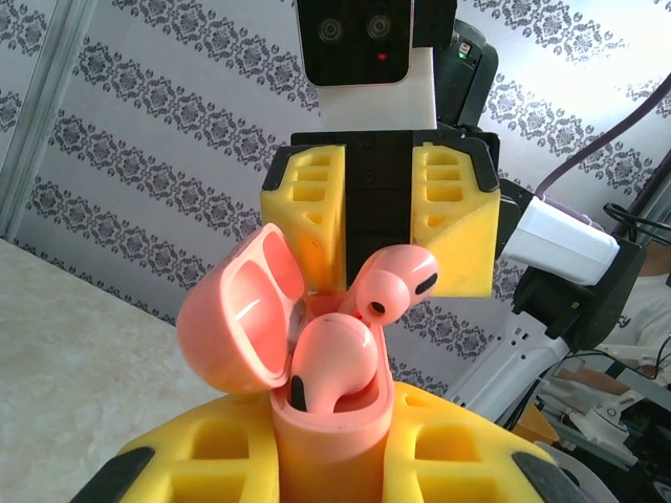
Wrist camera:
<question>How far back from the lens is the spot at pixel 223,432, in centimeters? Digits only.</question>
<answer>7.1</answer>
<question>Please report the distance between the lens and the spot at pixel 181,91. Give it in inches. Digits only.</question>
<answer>28.1</answer>
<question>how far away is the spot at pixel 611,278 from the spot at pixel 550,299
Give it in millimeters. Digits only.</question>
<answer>63</answer>
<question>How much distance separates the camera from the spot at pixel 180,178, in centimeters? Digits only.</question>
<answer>74.8</answer>
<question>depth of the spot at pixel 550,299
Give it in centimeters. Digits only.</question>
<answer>45.2</answer>
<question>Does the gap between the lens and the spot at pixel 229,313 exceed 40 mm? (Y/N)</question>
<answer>Y</answer>
